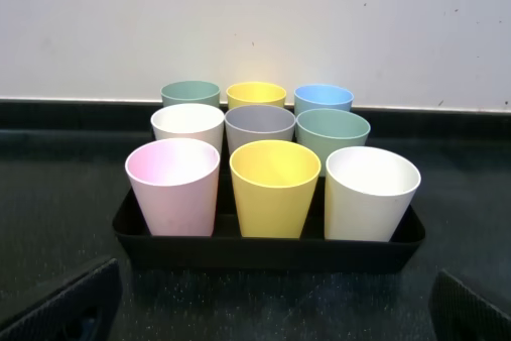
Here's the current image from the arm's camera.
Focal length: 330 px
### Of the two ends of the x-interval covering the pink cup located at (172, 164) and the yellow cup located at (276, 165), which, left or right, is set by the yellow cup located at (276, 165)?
right

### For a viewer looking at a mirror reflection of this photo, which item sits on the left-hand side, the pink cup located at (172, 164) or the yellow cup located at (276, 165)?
the yellow cup

